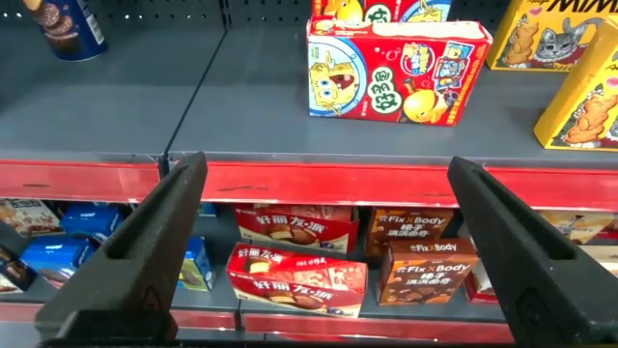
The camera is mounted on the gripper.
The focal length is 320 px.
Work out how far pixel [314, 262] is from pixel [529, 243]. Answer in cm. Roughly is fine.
Approximately 59 cm
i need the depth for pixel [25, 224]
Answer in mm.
Approximately 634 mm
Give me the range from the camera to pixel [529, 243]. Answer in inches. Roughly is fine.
Approximately 3 in
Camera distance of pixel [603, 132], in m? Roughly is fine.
Approximately 0.29 m
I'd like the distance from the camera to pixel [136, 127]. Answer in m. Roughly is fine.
Approximately 0.33 m
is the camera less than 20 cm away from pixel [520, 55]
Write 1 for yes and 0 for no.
0
